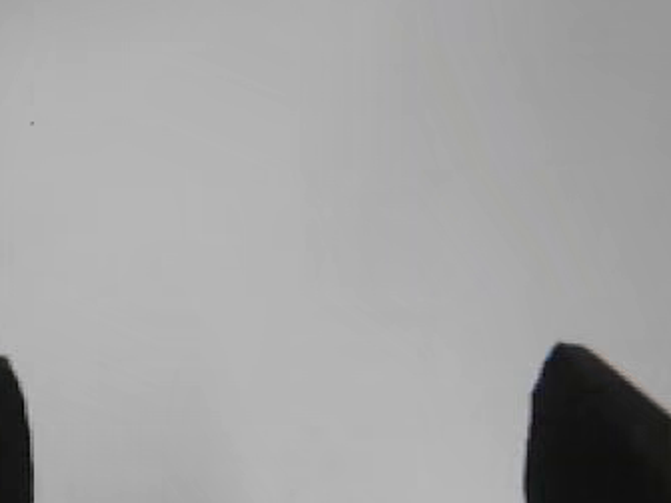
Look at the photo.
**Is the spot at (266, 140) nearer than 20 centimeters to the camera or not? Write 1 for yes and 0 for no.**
0

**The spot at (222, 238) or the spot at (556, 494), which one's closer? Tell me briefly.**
That would be the spot at (556, 494).

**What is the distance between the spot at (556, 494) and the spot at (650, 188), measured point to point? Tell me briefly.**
approx 22.4 centimeters

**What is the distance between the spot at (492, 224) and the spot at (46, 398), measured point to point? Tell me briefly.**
About 15.4 centimeters apart.

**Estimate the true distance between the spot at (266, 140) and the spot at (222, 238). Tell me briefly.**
approx 3.4 centimeters

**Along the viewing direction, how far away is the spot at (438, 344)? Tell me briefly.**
That's 32.3 centimeters.

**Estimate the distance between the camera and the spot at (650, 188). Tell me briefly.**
That's 32.0 centimeters.

